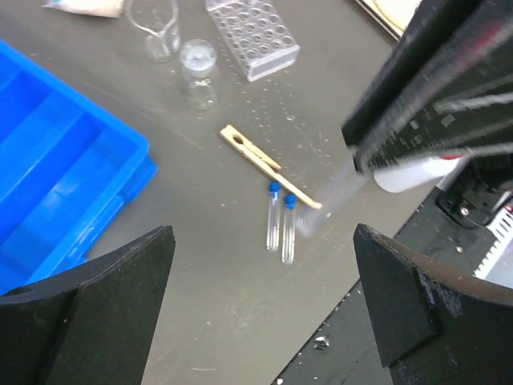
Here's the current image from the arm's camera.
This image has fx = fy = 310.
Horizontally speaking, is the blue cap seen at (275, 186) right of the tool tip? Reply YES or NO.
YES
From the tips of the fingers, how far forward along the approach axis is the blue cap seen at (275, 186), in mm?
186
